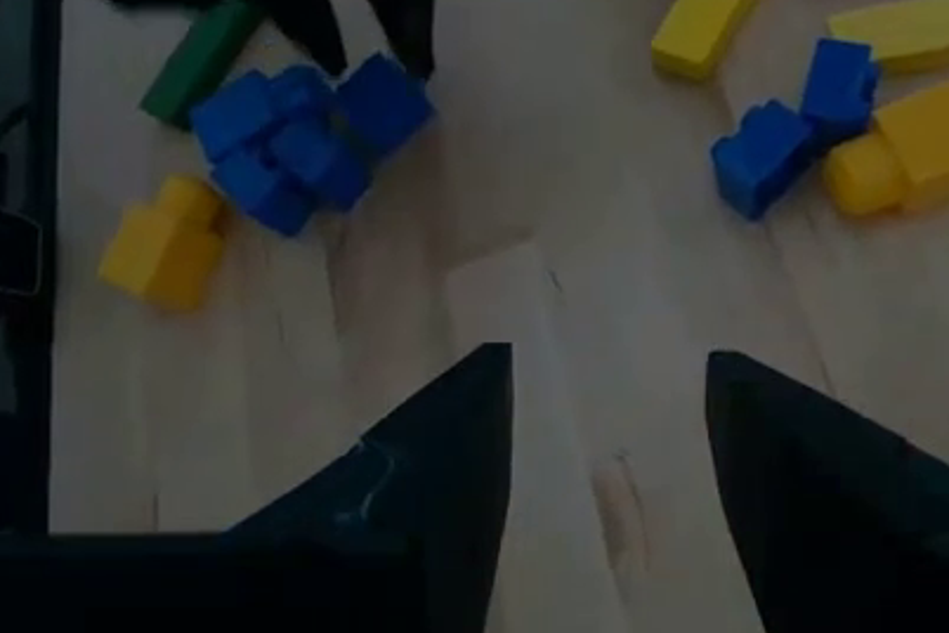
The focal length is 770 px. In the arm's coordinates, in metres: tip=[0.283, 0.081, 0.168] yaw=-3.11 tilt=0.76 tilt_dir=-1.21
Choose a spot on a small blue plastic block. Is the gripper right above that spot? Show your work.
Small blue plastic block: at (761, 157)
Going straight down, the gripper lands at: (730, 463)
Error right in the picture ≈ 0.021 m
Error up in the picture ≈ 0.101 m
Picture right, in the arm's axes = (cos(yaw), sin(yaw)) = (cos(-3.11), sin(-3.11)) = (-1.000, -0.032)
Picture up, in the arm's axes = (-sin(yaw), cos(yaw)) = (0.032, -1.000)
Move = error right · picture right + error up · picture up = 0.021 · (-1.000, -0.032) + 0.101 · (0.032, -1.000) = (-0.018, -0.102) m
New position = tip + move = (0.283, 0.081) + (-0.018, -0.102) = (0.265, -0.021) m
Length of the move = √((-0.018)² + (-0.102)²) = 0.104 m
Lined up (within 0.02 m)? 0.104 ≥ 0.02, so no
